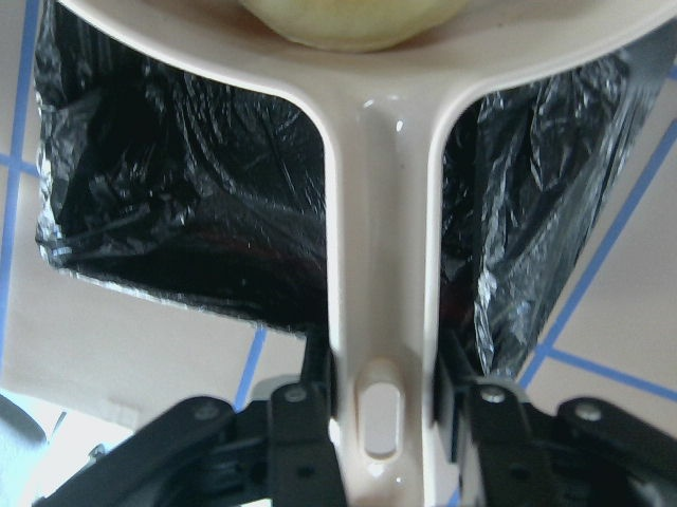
Q: distance from camera to the spot at (477, 383)? Roughly is fine. Use a full sentence.
A: The spot at (477, 383) has a depth from the camera of 112 mm.
Q: distance from camera to the spot at (106, 124)? Roughly is fine. Use a full sentence.
A: The spot at (106, 124) has a depth from the camera of 288 mm.
Q: distance from camera to the spot at (325, 337)? Roughly is fine. Use a full sentence.
A: The spot at (325, 337) has a depth from the camera of 145 mm.
Q: distance from camera to the spot at (262, 142)? Roughly is fine. Use a full sentence.
A: The spot at (262, 142) has a depth from the camera of 322 mm.
Q: distance from camera to the spot at (621, 457)? Roughly is fine. Use a full sentence.
A: The spot at (621, 457) has a depth from the camera of 92 mm.
